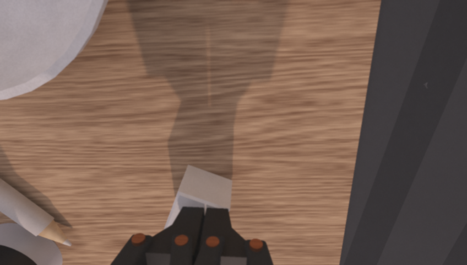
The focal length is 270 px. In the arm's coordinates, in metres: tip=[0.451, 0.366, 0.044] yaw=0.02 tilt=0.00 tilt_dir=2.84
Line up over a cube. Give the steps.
Cube: pixel (201, 192)
Going straight down, the gripper lands at: (206, 219)
Gap right in the image ~ -0.003 m
Gap up in the image ~ 0.010 m
Image right, in the arm's axes = (cos(yaw), sin(yaw)) = (cos(0.02), sin(0.02)) = (1.000, 0.020)
Image up, in the arm's axes = (-sin(yaw), cos(yaw)) = (-0.020, 1.000)
Move = gap right * image right + gap up * image up = -0.003 * (1.000, 0.020) + 0.010 * (-0.020, 1.000) = (-0.003, 0.010) m
Target = tip + move = (0.451, 0.366) + (-0.003, 0.010) = (0.448, 0.376) m
Distance to move = sqrt((-0.003)**2 + 0.010**2) = 0.010 m
Lined up before the move (within 0.02 m)? 0.010 < 0.02, so yes
